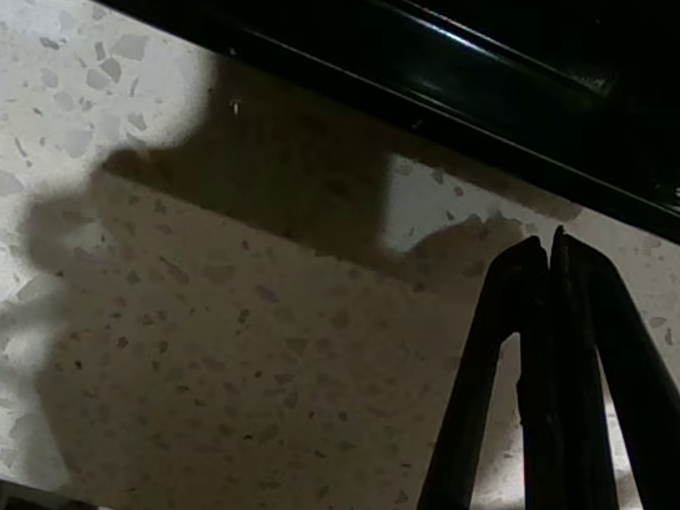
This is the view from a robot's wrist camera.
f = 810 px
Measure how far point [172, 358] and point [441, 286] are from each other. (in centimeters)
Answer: Straight line: 5.4 centimeters.
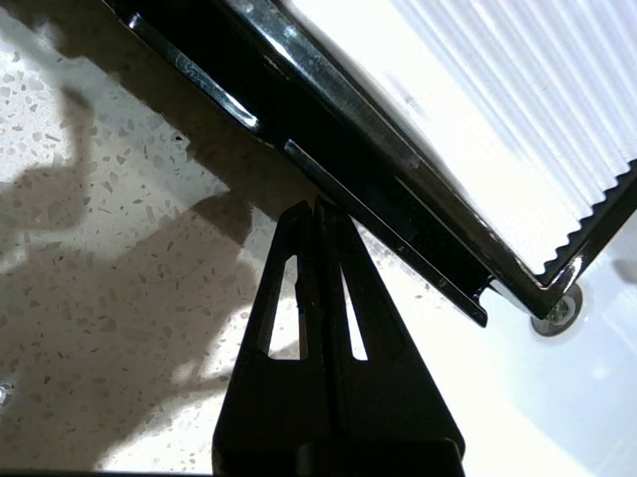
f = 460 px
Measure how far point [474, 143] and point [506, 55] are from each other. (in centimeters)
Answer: Straight line: 2.4 centimeters.
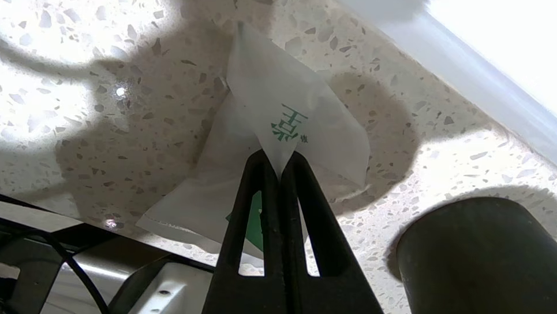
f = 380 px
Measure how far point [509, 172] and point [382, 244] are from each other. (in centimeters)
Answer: Straight line: 6.2 centimeters.
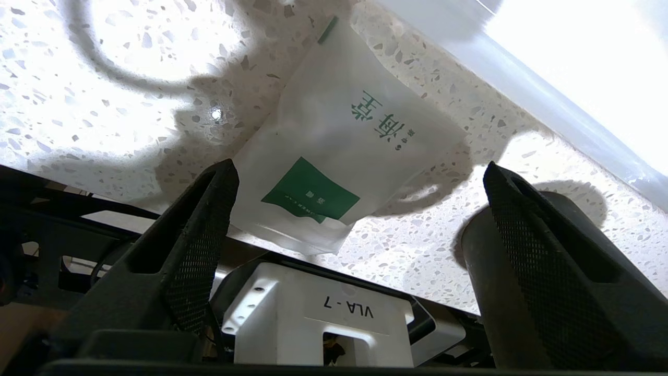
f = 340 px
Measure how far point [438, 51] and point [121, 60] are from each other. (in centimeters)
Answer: Straight line: 10.8 centimeters.
